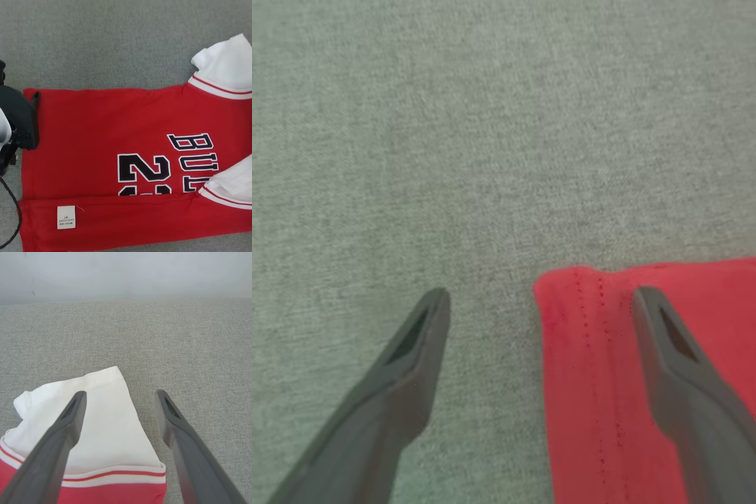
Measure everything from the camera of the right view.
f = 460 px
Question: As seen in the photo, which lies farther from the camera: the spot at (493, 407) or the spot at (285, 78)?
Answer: The spot at (285, 78)

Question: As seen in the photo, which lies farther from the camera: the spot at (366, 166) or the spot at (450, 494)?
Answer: The spot at (366, 166)

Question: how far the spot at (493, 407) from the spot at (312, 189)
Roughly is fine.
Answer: 3 in

